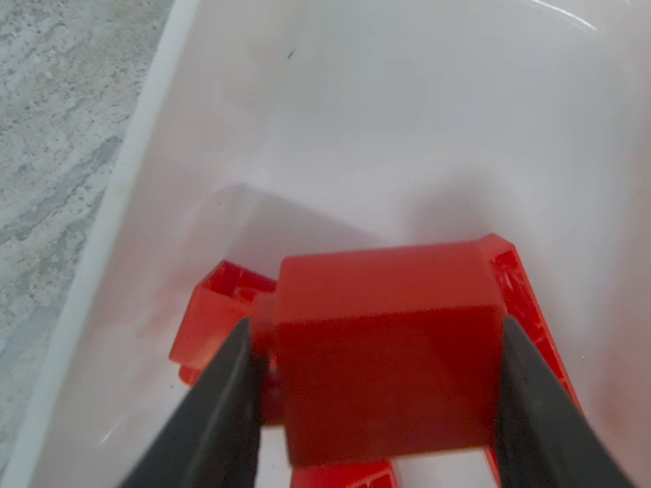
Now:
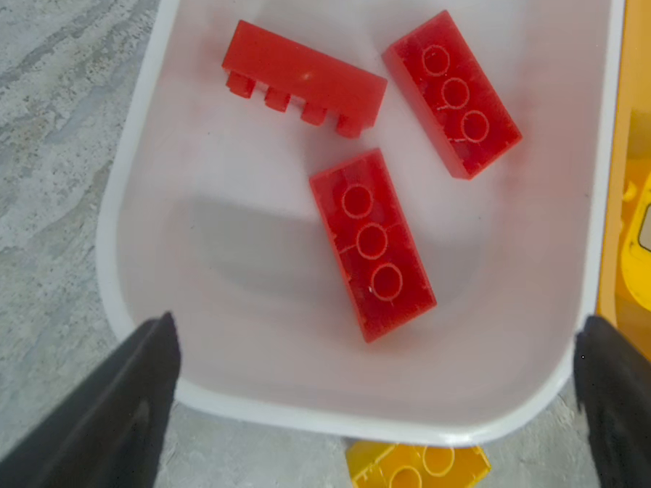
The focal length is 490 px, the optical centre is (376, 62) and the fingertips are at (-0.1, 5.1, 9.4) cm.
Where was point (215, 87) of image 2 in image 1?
[162, 345]
